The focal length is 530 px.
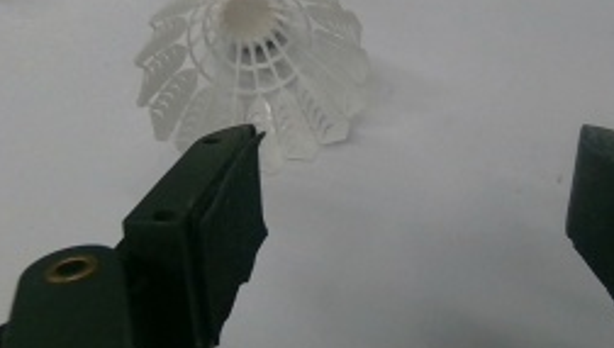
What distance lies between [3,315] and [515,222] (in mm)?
143

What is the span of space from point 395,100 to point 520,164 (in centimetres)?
4.6

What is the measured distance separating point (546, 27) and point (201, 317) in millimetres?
156

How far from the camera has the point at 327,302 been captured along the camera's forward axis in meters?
0.137

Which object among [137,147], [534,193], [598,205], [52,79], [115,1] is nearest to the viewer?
[598,205]

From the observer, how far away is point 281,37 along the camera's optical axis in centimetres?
15.9

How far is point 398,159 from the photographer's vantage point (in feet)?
0.515

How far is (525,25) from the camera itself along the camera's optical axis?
0.584 ft

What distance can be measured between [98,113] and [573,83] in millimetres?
165

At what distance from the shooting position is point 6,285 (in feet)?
0.543

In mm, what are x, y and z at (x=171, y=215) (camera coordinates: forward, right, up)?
(73, -17, -5)

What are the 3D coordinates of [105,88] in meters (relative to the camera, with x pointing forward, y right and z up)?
(0.210, -0.075, 0.033)

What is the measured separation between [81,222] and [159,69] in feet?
0.183

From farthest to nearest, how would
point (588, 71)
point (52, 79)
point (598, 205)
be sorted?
point (52, 79) → point (588, 71) → point (598, 205)

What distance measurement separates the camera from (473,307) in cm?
12.6

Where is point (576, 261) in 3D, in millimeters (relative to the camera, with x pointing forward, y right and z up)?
(125, 67, -22)

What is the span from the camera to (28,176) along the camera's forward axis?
7.51 inches

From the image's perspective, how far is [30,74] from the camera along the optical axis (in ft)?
0.743

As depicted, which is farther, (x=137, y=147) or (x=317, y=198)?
(x=137, y=147)

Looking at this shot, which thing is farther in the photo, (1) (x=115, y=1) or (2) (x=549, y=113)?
(1) (x=115, y=1)

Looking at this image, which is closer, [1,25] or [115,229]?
[115,229]

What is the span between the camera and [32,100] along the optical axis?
0.706ft

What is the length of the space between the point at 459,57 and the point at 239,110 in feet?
0.250
